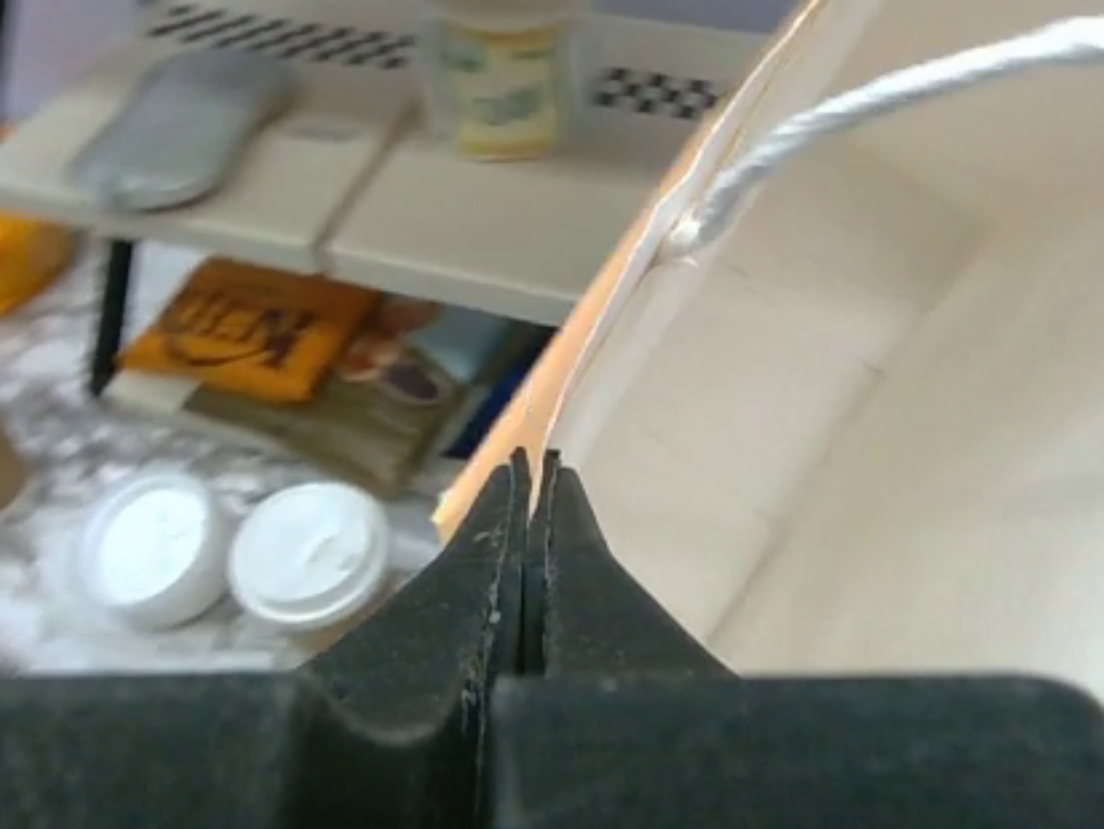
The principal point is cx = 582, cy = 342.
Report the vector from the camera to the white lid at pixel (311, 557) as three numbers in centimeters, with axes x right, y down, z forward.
-14.9, 11.8, 57.8
